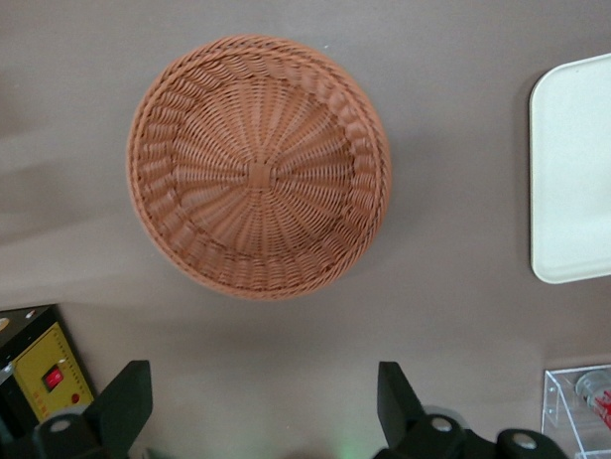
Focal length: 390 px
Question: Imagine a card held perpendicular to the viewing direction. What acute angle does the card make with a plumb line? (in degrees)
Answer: 70 deg

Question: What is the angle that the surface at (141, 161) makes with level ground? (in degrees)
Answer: 56 deg

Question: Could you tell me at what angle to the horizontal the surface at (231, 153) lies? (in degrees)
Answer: 1 deg

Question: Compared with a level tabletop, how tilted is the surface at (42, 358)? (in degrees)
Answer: 89 deg

